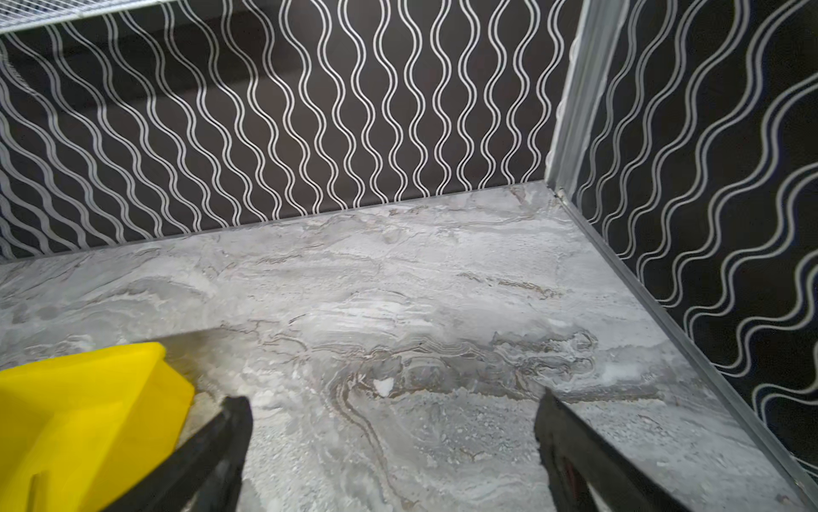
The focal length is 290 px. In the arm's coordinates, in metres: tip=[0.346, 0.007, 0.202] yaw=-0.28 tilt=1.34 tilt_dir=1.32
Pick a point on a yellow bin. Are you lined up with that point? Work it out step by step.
Yellow bin: at (95, 409)
Going straight down, the gripper lands: below the picture
Gap right in the picture ≈ -0.368 m
Gap up in the picture ≈ 0.097 m
Picture right, in the arm's axes = (cos(yaw), sin(yaw)) = (cos(-0.28), sin(-0.28)) = (0.961, -0.276)
Picture up, in the arm's axes = (-sin(yaw), cos(yaw)) = (0.276, 0.961)
Move = gap right * picture right + gap up * picture up = -0.368 * (0.961, -0.276) + 0.097 * (0.276, 0.961) = (-0.327, 0.195) m
Target = tip + move = (0.346, 0.007) + (-0.327, 0.195) = (0.019, 0.202) m
Distance to move = sqrt((-0.327)^2 + 0.195^2) = 0.381 m
Lined up (within 0.02 m)? 0.381 >= 0.02, so no
